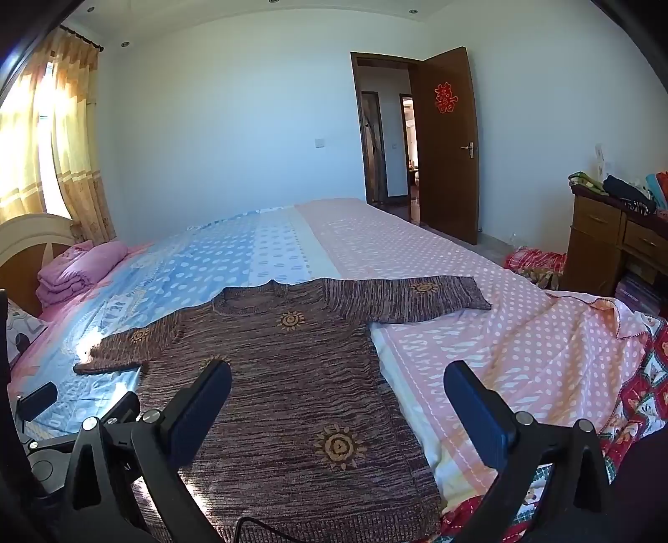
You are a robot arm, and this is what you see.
- the spot at (x=218, y=307)-to-spot at (x=206, y=90) depth gap: 1.1 meters
- the open door at (x=447, y=146)-to-spot at (x=401, y=136) depth gap: 1.6 meters
- the spot at (x=433, y=391)-to-spot at (x=279, y=112) depth gap: 1.6 meters
- the spot at (x=148, y=377)-to-spot at (x=195, y=204) depth gap: 1.7 meters
- Euclidean distance the spot at (x=195, y=204) to the open door at (x=447, y=146): 2.5 meters
- Euclidean the spot at (x=279, y=112)–the spot at (x=218, y=307): 2.2 meters
- true distance the spot at (x=433, y=391) to the spot at (x=401, y=136): 4.5 meters
